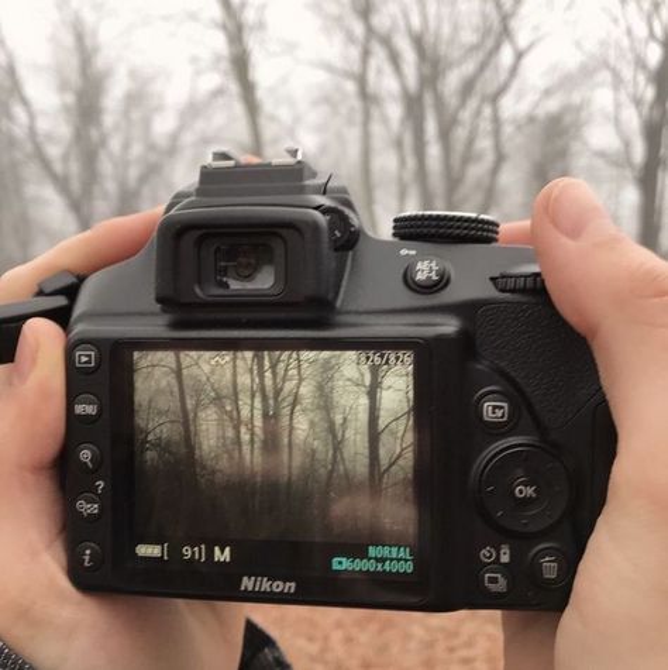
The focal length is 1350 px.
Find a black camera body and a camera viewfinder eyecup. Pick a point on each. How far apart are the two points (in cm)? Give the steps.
Black camera body: pixel (327, 409), depth ≈ 29.3 cm
Camera viewfinder eyecup: pixel (247, 260), depth ≈ 30.3 cm
Offset in the image plane ≈ 3.8 cm
Depth offset = 30.3 - 29.3 = 1.0 cm
Total distance = √(offset in the image plane² + depth offset²) = √(3.8² + 1.0²) = 3.9 cm
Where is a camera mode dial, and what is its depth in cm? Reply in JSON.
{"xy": [446, 227], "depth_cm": 30.1}
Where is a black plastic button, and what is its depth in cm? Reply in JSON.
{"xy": [524, 490], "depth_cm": 28.8}
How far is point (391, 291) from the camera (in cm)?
29.6
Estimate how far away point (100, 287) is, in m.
0.311
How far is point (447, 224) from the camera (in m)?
0.301
